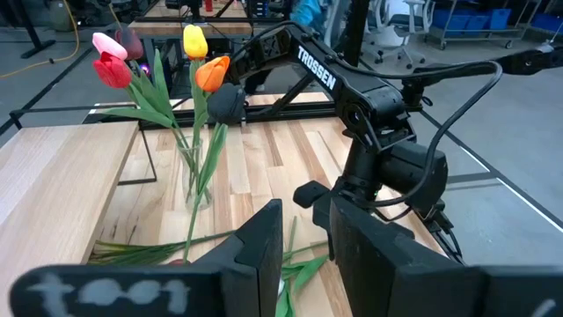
The Euclidean distance from the gripper fingertips to the yellow tulip at pixel <194, 39> is 0.398 metres.
Straight-line range from the fingertips to the smooth green leaf at pixel <308, 272>: 0.388 metres.
